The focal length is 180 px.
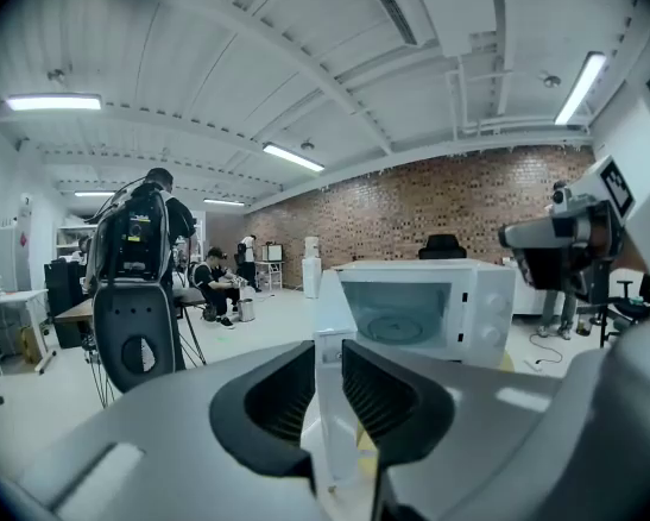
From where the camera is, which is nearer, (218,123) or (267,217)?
(218,123)

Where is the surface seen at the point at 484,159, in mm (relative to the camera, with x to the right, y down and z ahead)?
(2344, -1506, 1870)

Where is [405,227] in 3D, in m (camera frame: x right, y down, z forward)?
(1.338, -0.546, 2.766)

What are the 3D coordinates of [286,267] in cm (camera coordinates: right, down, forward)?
(-100.5, 17.3, 467.6)

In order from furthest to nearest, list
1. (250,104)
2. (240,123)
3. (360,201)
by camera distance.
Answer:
1. (360,201)
2. (240,123)
3. (250,104)

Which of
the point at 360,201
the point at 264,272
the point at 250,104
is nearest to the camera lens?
the point at 250,104

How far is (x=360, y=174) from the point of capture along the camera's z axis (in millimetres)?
3161

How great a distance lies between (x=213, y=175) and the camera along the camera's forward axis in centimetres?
330.8

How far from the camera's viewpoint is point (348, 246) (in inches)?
137.17

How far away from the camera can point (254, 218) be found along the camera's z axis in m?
5.42

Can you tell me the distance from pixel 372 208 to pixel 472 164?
1.81 meters

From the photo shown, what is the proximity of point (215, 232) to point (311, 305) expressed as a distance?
352.0 cm

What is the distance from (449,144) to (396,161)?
0.92 m

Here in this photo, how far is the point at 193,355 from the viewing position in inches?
62.83

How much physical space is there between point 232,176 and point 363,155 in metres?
2.90

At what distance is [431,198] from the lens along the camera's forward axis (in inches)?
96.55

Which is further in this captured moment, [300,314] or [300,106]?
[300,314]

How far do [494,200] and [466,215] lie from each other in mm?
490

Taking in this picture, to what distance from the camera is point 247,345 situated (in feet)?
6.15

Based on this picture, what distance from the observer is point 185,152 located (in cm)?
245.1

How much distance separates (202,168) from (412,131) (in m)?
4.03

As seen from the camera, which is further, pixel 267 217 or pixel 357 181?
pixel 267 217

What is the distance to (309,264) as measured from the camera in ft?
11.91
